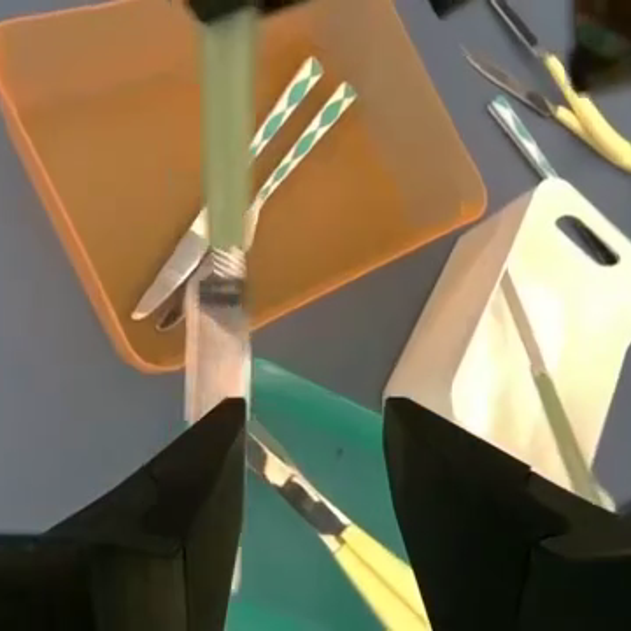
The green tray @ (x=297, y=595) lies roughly 10.4 in from the fingertips.
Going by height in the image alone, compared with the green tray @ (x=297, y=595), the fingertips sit higher.
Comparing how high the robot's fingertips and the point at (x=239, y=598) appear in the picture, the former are higher.
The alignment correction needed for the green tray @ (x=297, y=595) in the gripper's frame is 0.4 in to the right and 8.3 in down.
